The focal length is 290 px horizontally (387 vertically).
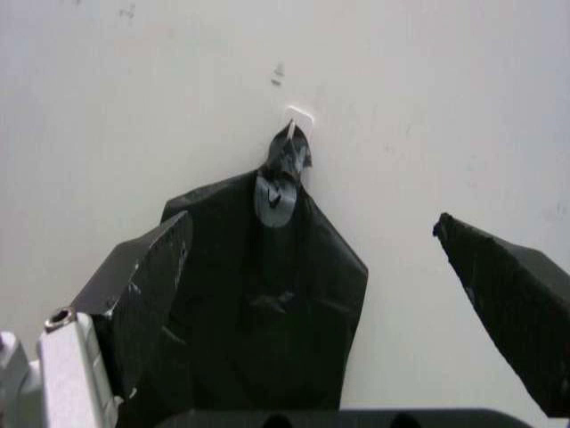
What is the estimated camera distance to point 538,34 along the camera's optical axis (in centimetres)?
43.4

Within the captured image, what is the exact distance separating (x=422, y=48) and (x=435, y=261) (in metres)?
0.248

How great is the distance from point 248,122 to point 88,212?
0.299 meters

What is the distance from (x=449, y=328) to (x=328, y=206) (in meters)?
0.228

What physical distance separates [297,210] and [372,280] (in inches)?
5.69

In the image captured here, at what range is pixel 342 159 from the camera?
457 millimetres

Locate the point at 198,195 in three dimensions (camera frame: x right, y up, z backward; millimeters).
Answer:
(-124, 22, -434)

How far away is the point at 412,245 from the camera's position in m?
0.442

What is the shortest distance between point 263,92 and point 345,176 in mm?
167

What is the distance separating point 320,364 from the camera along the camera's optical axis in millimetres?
397

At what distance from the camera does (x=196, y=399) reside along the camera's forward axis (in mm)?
437

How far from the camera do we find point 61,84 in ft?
1.666

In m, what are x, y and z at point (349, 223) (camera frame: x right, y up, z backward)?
(0.106, -0.009, -0.452)

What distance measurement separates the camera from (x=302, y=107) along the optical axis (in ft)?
1.530

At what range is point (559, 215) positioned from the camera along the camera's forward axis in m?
0.424

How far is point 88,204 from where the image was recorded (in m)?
0.496

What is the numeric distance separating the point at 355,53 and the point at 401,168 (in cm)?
15.5

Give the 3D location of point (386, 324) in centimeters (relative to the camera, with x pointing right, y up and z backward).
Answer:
(16.0, -12.4, -44.2)
